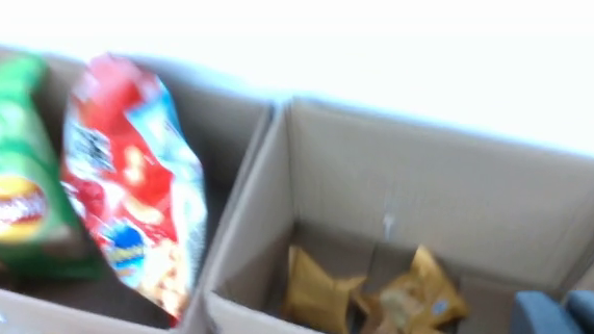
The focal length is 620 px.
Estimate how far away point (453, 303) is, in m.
0.575
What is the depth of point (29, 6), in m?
0.552
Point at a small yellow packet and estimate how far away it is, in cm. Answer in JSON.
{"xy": [421, 297], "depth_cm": 56.6}
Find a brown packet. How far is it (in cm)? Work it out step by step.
Location: (317, 298)
Edges: (288, 282), (352, 302)
Size in the image = √((352 - 288)² + (302 - 282)²) = 67 px
Actual size ≈ 5.9 cm
Depth = focal length · actual size / size in the image = 620 · 5.9 / 67 = 54.6 cm
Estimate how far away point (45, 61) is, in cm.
57.4
